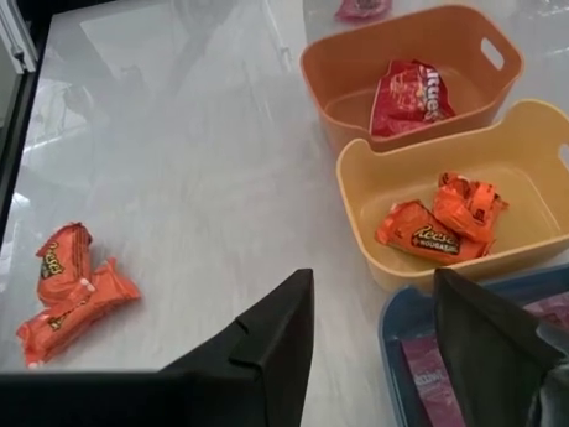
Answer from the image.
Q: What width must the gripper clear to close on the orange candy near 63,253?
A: 31 millimeters
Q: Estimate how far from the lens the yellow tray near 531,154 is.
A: 288 millimeters
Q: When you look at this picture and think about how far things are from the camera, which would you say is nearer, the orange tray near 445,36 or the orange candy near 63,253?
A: the orange candy
